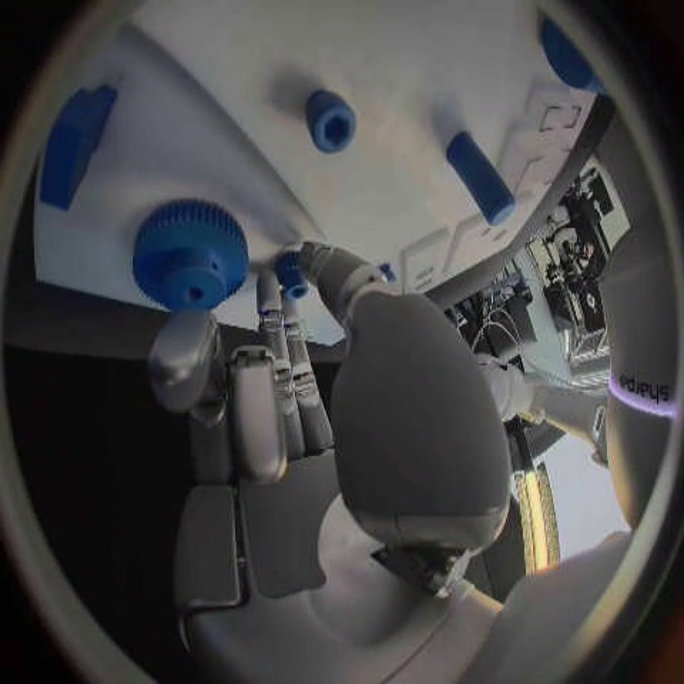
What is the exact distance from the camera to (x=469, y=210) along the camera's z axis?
5.59 inches

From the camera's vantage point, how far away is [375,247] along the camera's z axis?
15.0cm

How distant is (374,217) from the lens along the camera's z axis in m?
0.113

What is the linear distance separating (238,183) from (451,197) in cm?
14.7

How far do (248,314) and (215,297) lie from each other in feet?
0.236

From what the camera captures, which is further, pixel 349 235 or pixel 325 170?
pixel 349 235

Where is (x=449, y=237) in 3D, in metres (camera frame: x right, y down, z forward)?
(0.117, -0.086, 0.169)

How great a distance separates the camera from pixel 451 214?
0.142m

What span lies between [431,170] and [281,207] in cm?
8.4

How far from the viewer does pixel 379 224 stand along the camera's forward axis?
4.81 inches

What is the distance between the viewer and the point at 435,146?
2.67 inches

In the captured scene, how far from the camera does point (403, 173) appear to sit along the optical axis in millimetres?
82

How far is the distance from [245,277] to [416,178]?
107 millimetres

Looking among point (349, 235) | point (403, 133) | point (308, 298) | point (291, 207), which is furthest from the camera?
point (308, 298)

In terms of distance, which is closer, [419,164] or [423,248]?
[419,164]

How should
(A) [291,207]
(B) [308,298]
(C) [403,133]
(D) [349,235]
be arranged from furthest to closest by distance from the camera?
(B) [308,298], (D) [349,235], (A) [291,207], (C) [403,133]

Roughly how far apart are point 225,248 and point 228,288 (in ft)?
0.086

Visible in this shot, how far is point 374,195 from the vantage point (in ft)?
0.307

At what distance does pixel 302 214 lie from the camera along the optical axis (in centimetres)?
9.6

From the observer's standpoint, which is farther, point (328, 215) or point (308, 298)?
point (308, 298)

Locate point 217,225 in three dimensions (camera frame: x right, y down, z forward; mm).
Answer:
(-50, -38, 66)

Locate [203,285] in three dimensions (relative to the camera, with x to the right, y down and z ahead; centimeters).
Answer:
(-6.4, -2.1, 7.7)

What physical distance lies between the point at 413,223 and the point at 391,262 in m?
0.048
